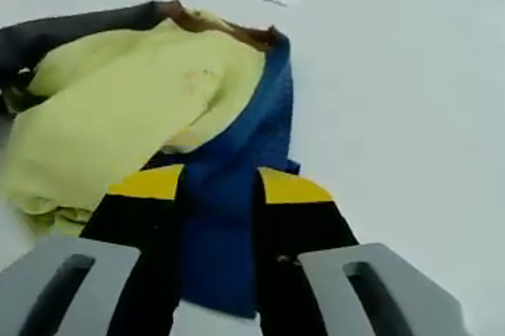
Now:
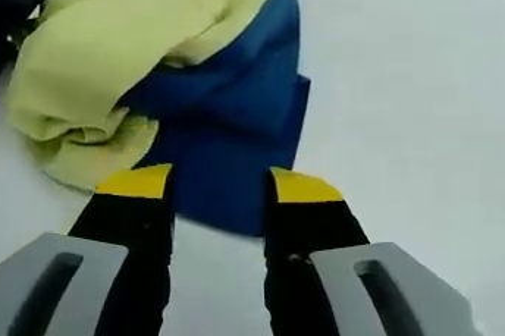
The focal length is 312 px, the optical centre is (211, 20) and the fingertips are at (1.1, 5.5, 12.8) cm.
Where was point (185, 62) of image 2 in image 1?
[177, 150]
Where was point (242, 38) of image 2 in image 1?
[235, 126]
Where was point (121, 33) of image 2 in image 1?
[113, 121]
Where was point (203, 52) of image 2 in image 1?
[194, 141]
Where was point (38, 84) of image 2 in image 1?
[30, 169]
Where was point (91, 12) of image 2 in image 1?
[84, 98]
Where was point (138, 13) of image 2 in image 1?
[130, 101]
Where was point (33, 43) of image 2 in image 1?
[24, 124]
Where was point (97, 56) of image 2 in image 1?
[90, 147]
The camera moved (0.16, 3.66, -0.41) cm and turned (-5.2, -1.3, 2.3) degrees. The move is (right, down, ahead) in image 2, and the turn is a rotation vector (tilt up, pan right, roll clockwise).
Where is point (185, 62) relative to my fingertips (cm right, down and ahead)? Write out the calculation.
Match in image 1: (177, 150)
Lens distortion: too large to triangulate
Estimated depth ≈ 17.9 cm
Right of the camera = (x - centre x) * depth / focal length = (185 - 211) * 17.9 / 312 = -1.5 cm
Down from the camera = (y - centre y) * depth / focal length = (62 - 20) * 17.9 / 312 = 2.4 cm
From the fingertips = (right, down, depth) - fingertips = (-1.5, 2.4, 17.9) - (1.1, 5.5, 12.8) = (-2.6, -3.1, 5.1) cm
Between the fingers? no
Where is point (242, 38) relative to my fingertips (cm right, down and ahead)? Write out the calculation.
Match in image 1: (235, 126)
Lens distortion: too large to triangulate
Estimated depth ≈ 19.3 cm
Right of the camera = (x - centre x) * depth / focal length = (242 - 211) * 19.3 / 312 = 1.9 cm
Down from the camera = (y - centre y) * depth / focal length = (38 - 20) * 19.3 / 312 = 1.1 cm
From the fingertips = (right, down, depth) - fingertips = (1.9, 1.1, 19.3) - (1.1, 5.5, 12.8) = (0.8, -4.4, 6.5) cm
Between the fingers? no
